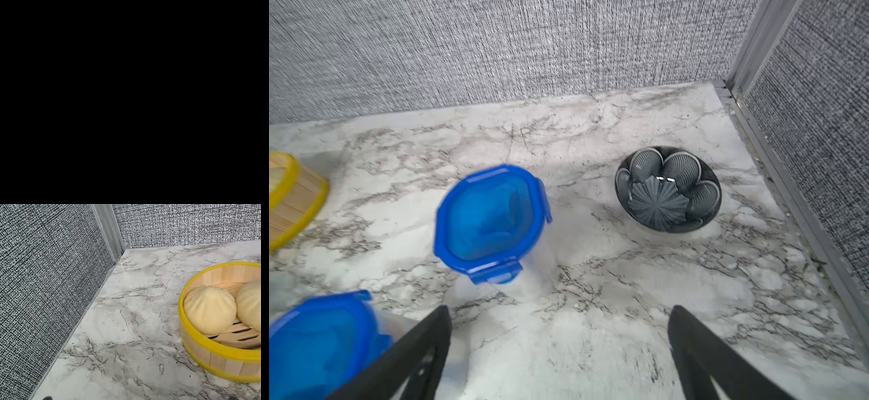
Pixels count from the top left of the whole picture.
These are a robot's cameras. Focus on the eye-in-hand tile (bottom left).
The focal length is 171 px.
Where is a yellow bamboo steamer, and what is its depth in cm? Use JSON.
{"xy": [256, 355], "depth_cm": 17.8}
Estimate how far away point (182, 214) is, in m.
0.464
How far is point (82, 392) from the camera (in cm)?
26.3
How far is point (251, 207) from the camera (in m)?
0.403
